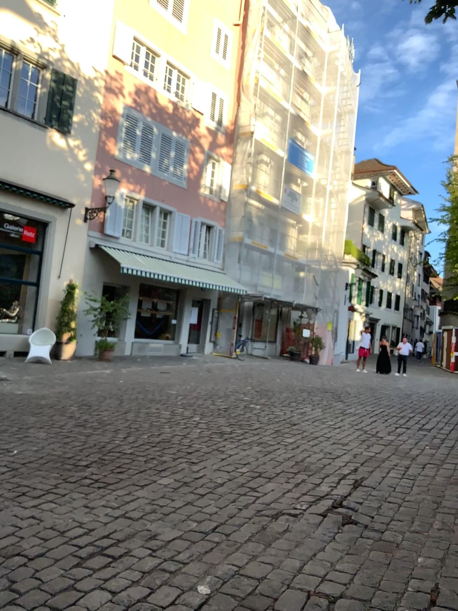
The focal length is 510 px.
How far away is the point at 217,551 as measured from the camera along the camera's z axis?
279 cm

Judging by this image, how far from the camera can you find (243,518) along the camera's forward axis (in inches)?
129

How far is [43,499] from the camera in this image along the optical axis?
3496 mm

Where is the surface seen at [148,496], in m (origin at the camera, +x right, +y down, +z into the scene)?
(-0.57, 1.40, 3.63)

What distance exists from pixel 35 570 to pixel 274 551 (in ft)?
4.06

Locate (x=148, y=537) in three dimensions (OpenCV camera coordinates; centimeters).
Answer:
(-46, 137, 295)

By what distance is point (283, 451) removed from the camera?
4.97m

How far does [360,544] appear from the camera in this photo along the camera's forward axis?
293cm

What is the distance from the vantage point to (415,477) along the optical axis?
4.23 metres

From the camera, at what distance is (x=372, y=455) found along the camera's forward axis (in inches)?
191

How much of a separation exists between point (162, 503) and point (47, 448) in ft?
5.95

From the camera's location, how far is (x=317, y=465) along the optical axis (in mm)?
4512

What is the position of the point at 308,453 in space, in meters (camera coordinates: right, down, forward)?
(0.76, 1.48, 4.89)

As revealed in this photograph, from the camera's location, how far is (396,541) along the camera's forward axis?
298 centimetres
